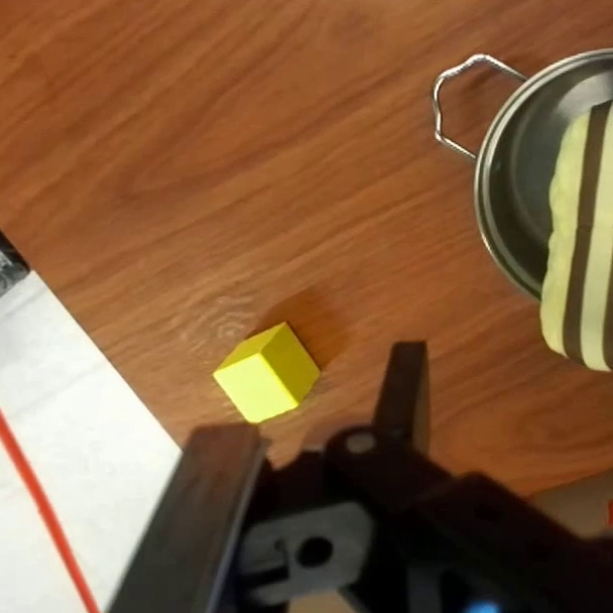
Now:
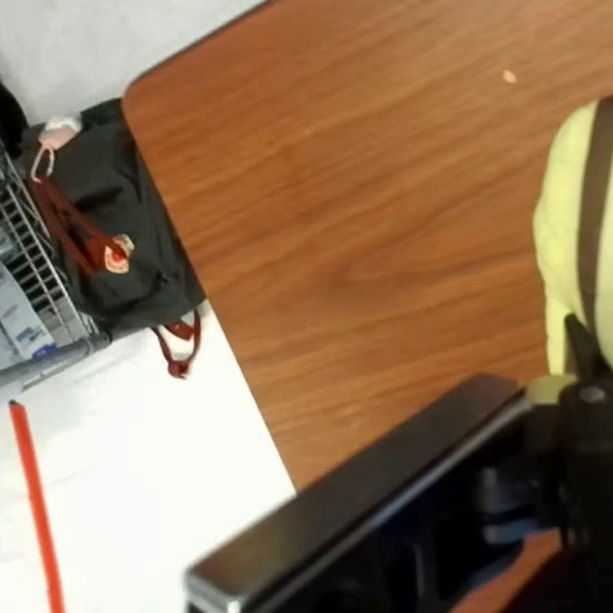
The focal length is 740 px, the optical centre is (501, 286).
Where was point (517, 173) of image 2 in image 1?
[274, 52]
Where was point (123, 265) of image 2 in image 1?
hidden
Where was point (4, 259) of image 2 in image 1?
out of view
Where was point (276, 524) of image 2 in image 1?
on the gripper
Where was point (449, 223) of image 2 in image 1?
[220, 116]
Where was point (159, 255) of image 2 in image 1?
hidden
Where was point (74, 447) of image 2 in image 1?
[25, 378]
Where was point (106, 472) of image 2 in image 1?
[64, 397]
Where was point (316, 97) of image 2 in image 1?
out of view
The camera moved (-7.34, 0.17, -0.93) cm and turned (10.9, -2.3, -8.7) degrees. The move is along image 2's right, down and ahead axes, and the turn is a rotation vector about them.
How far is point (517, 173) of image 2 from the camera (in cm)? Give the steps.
In image 1: (274, 52)
Lens distortion: small
With the camera's turn undone = (274, 52) rotated by (-10.9, 2.3, 8.7) degrees = (341, 174)
Parallax in x = 341 - 517 = -176 px
Pixels from centre = 341 - 501 = -160 px
Depth = (focal length · move right - pixels from centre · move ahead) / parallax = (740 · (-7.34) - (-160) · (-0.93)) / (-176) = (-5431.6 - 148.8) / (-176) = -5580.4 / (-176) = 31.7 cm
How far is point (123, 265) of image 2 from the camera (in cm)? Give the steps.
In image 1: hidden, so can't triangulate
Depth by eye ≈ 118.0 cm
